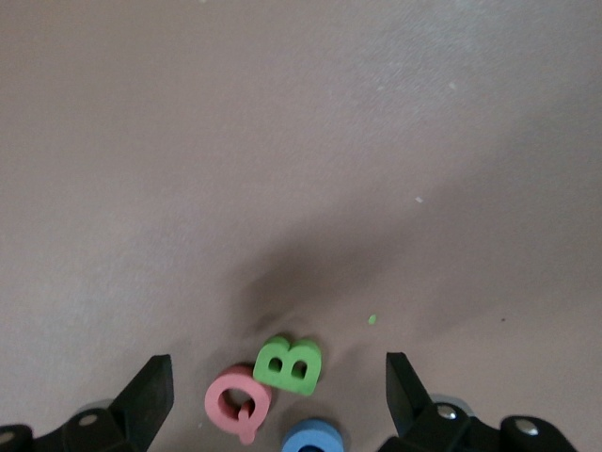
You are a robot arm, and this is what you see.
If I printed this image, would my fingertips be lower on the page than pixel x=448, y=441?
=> no
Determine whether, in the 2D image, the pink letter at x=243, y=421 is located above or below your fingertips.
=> below
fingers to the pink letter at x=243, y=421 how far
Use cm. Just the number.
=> 4.7
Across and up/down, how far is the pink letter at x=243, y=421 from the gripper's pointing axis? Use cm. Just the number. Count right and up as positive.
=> -1.9, -4.0
